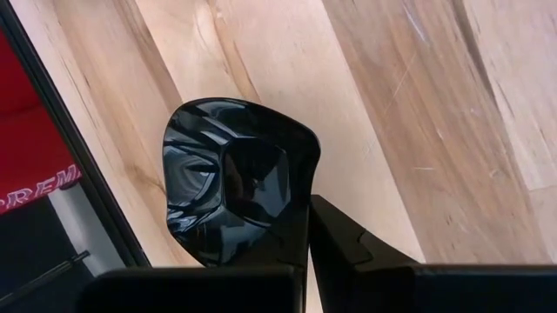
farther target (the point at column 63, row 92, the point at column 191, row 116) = point at column 63, row 92
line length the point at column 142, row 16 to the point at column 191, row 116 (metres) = 0.075
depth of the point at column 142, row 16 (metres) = 0.149
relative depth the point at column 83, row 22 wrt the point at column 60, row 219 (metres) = -1.532
